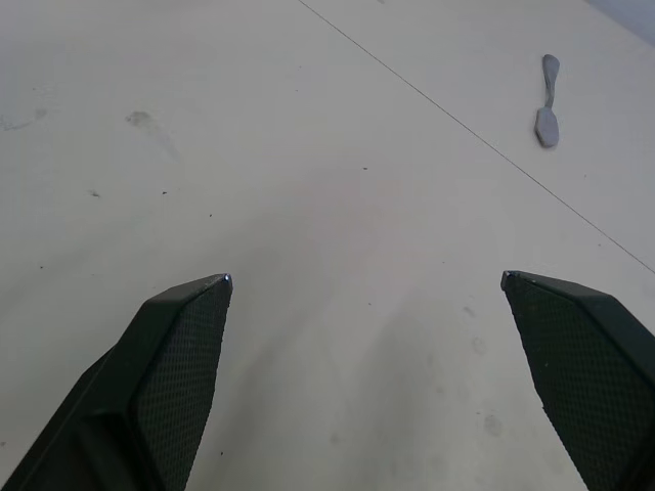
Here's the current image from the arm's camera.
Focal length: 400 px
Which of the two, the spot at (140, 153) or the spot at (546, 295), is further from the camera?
The spot at (140, 153)
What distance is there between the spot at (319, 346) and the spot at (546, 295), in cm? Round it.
~8 cm
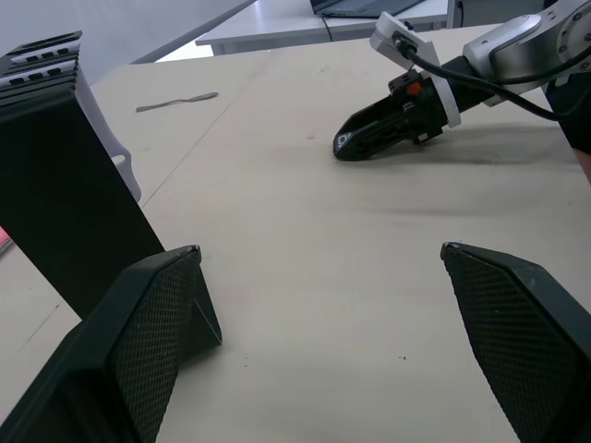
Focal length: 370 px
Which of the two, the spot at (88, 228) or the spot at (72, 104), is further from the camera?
The spot at (88, 228)
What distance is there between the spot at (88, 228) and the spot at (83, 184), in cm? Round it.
~2 cm
